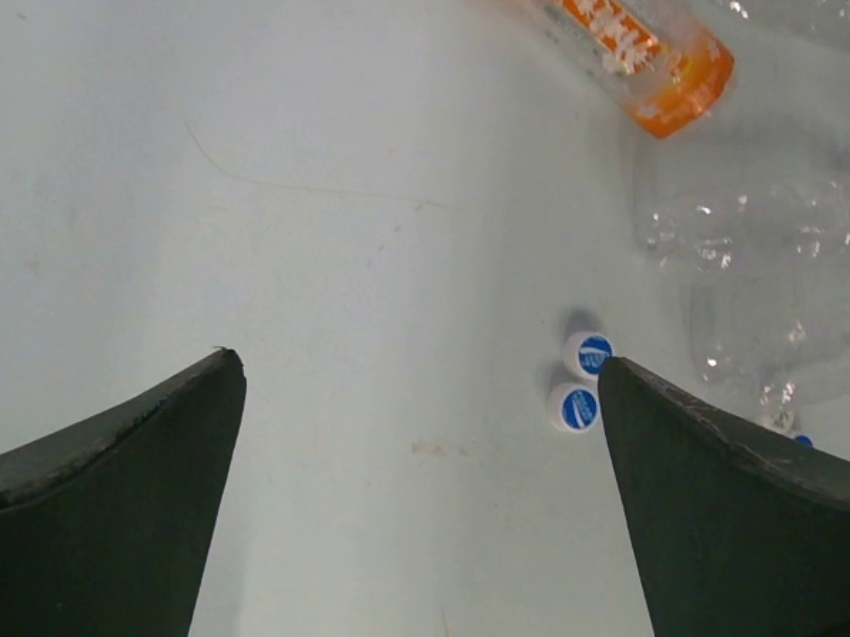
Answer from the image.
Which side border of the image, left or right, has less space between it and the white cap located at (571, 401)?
Right.

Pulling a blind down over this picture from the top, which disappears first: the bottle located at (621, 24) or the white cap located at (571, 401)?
The bottle.

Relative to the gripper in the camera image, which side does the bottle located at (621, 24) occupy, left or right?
Right.

